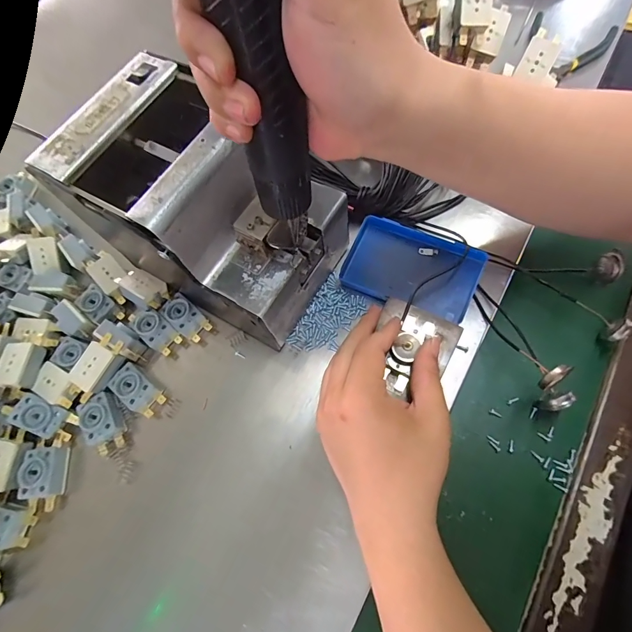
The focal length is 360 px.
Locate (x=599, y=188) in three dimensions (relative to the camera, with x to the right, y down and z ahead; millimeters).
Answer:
(181, -82, 229)

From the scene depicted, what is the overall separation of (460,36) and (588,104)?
0.162 meters

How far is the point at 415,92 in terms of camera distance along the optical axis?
0.515 feet

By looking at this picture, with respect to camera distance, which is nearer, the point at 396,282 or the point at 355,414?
the point at 355,414

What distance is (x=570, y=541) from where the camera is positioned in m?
0.262

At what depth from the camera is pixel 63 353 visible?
323 mm

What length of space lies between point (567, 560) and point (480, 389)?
0.130m

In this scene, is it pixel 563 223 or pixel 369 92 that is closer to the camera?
pixel 369 92

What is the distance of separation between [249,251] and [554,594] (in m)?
0.326

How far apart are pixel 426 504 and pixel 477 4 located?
1.288 feet

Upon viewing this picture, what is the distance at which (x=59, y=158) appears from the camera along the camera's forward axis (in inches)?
9.21

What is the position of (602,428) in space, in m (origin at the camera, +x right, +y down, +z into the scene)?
(0.232, 0.090, 0.289)

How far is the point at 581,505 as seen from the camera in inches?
10.61

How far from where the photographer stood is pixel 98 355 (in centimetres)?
30.7

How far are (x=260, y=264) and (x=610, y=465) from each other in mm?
310

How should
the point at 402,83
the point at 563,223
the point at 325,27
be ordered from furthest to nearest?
1. the point at 563,223
2. the point at 402,83
3. the point at 325,27

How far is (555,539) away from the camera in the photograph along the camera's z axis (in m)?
0.265

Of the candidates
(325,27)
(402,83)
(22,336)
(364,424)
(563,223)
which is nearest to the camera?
(325,27)

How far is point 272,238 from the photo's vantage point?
255mm

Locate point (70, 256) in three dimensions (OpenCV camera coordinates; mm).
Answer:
(-246, -59, 358)

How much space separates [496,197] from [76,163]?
0.277m

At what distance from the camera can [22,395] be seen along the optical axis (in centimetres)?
30.7

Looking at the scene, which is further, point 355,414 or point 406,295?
point 406,295
